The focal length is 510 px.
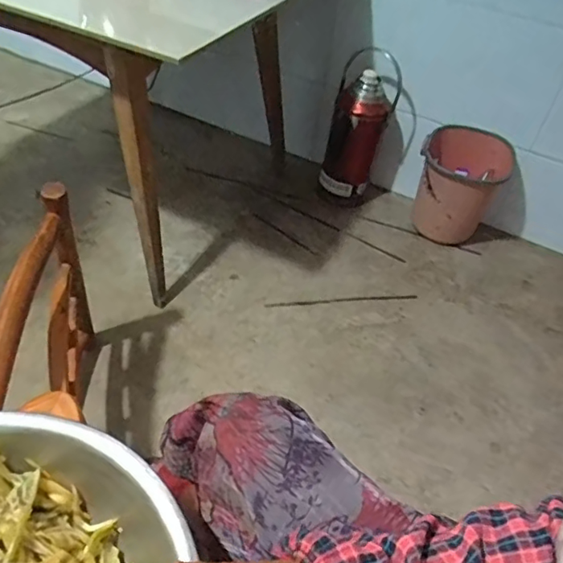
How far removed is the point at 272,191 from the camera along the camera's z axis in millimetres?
1515

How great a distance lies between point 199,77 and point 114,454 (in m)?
1.29

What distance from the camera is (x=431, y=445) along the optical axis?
1.05 metres

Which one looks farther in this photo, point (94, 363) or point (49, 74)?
point (49, 74)

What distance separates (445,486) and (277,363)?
1.354 ft

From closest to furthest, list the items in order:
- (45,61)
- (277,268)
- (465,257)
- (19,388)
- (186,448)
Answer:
(186,448)
(19,388)
(277,268)
(465,257)
(45,61)

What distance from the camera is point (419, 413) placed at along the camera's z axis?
108.7 cm

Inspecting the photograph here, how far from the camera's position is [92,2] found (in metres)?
0.95

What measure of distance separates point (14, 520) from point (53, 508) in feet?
0.15

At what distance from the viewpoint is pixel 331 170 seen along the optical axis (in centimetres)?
149.7

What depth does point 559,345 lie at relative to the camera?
1.34m

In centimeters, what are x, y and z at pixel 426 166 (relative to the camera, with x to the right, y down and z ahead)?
(37.8, -30.1, 133.5)

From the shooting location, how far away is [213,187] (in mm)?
1512

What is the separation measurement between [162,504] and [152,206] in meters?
0.72

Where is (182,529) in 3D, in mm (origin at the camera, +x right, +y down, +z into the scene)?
(-85, 213, 441)

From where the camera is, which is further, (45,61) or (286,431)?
(45,61)

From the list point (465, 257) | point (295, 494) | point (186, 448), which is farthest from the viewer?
point (465, 257)

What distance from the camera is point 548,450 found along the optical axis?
1099 millimetres

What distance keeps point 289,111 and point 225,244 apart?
0.55 metres

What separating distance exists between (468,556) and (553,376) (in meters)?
1.09

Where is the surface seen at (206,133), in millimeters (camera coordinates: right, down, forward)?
(-241, -475, 1642)

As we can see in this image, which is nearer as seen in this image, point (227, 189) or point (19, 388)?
point (19, 388)

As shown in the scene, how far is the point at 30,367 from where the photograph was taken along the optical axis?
1064 mm
